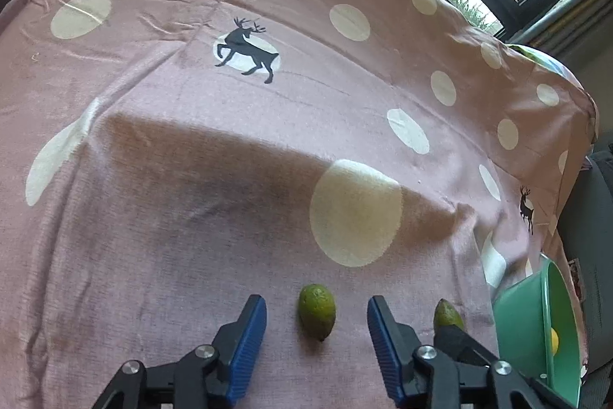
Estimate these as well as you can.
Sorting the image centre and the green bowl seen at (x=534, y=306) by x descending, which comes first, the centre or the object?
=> the object
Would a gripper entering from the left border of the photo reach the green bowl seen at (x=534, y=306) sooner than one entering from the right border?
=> no
